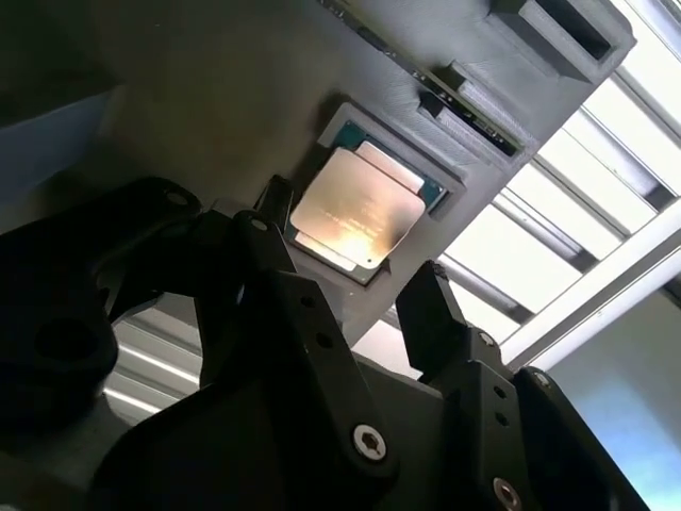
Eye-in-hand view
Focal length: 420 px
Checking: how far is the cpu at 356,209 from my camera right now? 16.1 centimetres from the camera.
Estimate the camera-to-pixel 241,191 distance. Maybe 17.3 centimetres.
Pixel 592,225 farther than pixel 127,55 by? Roughly 4.4 centimetres farther from the camera.
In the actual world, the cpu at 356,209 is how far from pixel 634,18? It comes to 12.0 centimetres.
